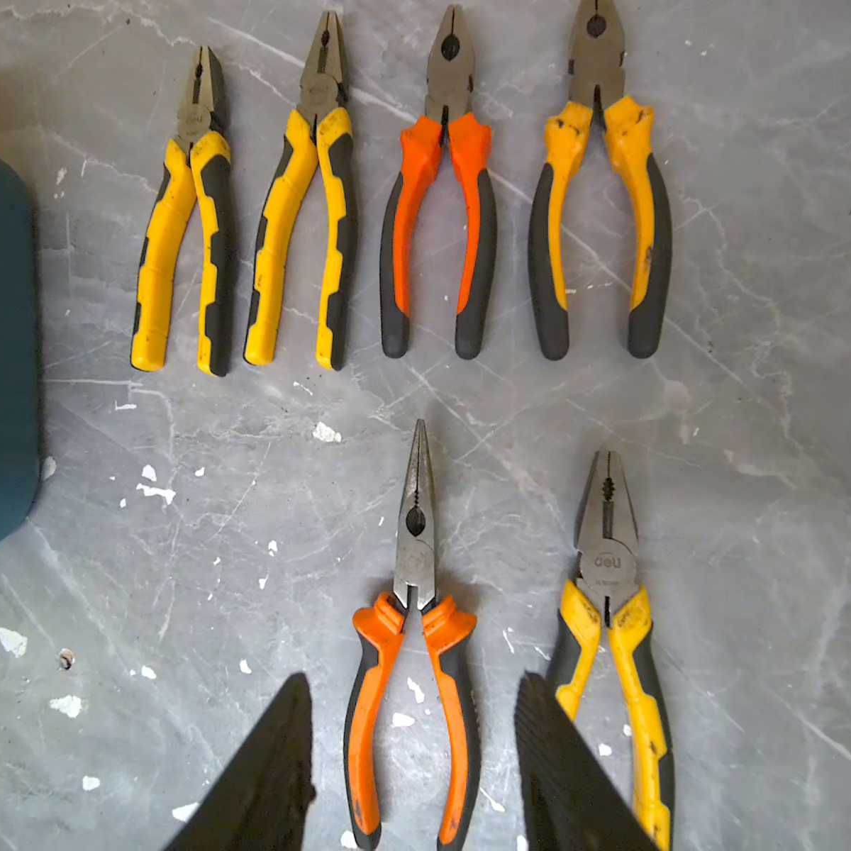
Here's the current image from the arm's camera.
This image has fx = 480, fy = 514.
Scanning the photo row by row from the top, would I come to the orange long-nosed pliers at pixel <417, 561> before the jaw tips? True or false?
True
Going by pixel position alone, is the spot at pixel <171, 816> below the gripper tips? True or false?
True
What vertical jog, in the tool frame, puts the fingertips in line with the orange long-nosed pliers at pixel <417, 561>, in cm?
Down: 5.1 centimetres
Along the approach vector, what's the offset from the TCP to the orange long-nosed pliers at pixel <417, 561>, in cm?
9.7 centimetres
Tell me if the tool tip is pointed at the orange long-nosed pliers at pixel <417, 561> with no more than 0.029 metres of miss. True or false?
False
